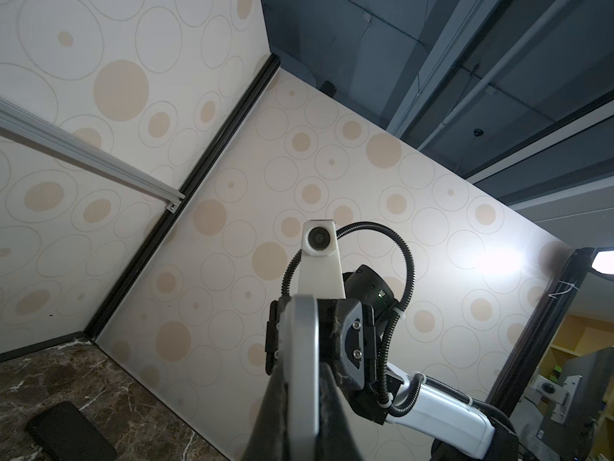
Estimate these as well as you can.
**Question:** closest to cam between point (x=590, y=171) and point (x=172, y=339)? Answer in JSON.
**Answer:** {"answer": "point (x=172, y=339)"}

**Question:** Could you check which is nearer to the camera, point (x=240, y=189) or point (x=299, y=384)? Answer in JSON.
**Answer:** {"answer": "point (x=299, y=384)"}

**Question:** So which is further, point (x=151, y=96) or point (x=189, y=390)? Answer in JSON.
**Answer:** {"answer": "point (x=189, y=390)"}

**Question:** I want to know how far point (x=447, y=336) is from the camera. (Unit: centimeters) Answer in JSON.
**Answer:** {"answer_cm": 72.3}

